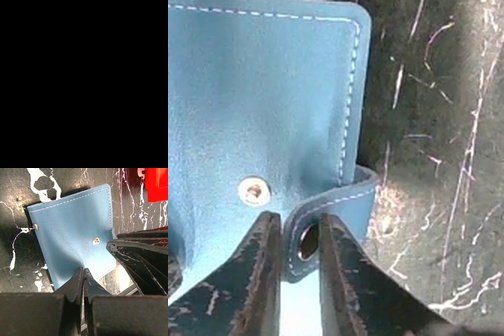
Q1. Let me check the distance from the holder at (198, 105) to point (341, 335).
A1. 8.6 centimetres.

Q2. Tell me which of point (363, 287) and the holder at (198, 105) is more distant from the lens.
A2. The holder at (198, 105).

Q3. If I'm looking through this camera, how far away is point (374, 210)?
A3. 17.6 centimetres.

